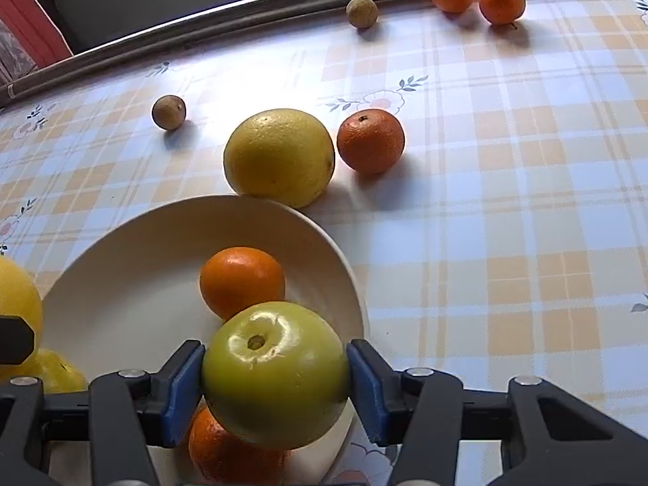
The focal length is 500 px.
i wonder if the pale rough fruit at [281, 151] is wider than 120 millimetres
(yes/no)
no
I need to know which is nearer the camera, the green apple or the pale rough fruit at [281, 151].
the green apple
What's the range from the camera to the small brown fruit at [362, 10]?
roughly 364 millimetres
